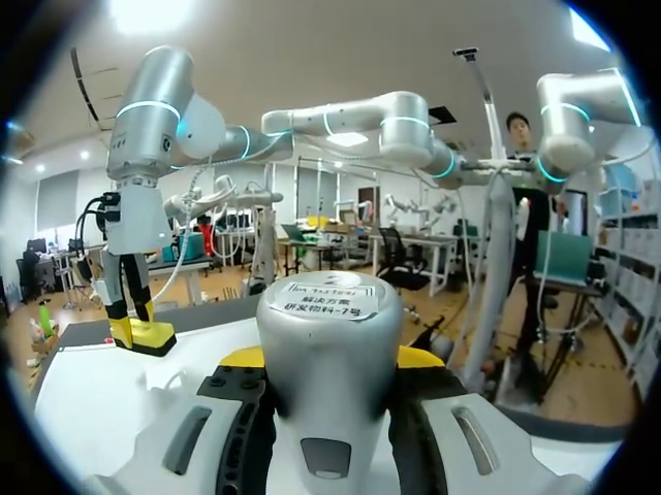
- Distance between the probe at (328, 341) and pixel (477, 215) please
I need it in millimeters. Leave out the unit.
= 4731
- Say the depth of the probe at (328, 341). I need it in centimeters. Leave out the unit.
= 5.8
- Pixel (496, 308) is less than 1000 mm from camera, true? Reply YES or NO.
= YES
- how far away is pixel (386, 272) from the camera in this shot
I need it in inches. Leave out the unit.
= 83.9
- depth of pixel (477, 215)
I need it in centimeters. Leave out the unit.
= 372.0
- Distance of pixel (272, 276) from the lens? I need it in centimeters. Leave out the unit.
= 215.3
